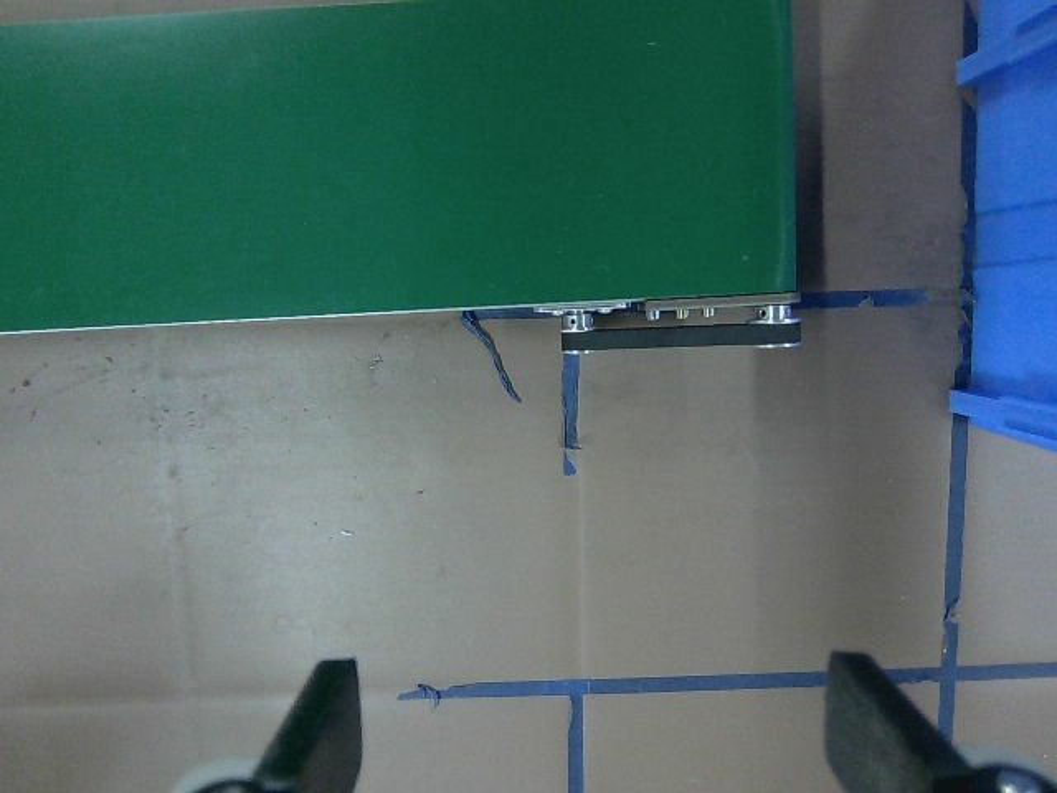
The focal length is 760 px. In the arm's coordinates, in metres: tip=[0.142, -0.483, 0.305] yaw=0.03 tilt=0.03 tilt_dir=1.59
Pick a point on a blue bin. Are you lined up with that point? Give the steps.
Blue bin: at (1011, 395)
Going straight down, the gripper lands at: (553, 461)
Gap right in the picture ~ 0.246 m
Gap up in the picture ~ 0.041 m
Picture right, in the arm's axes = (cos(yaw), sin(yaw)) = (cos(0.03), sin(0.03)) = (1.000, 0.030)
Picture up, in the arm's axes = (-sin(yaw), cos(yaw)) = (-0.030, 1.000)
Move = gap right * picture right + gap up * picture up = 0.246 * (1.000, 0.030) + 0.041 * (-0.030, 1.000) = (0.245, 0.048) m
New position = tip + move = (0.142, -0.483) + (0.245, 0.048) = (0.387, -0.435) m
Distance to move = sqrt(0.245**2 + 0.048**2) = 0.250 m
Lined up (within 0.02 m)? 0.250 >= 0.02, so no
